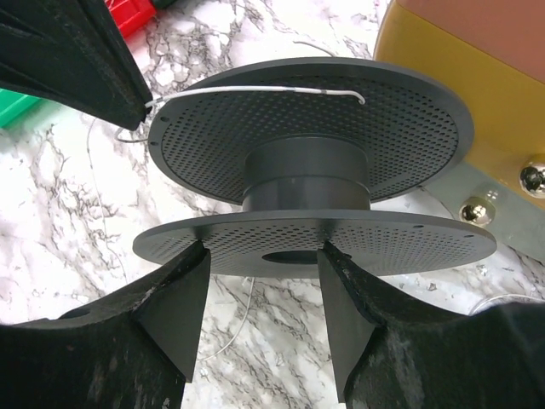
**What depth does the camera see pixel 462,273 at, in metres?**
Approximately 0.286 m.

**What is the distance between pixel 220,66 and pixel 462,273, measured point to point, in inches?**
approx 12.8 in

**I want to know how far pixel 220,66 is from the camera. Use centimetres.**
It's about 37.8 cm away.

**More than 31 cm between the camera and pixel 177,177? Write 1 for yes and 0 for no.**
0

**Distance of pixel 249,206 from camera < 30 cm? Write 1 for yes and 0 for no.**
1

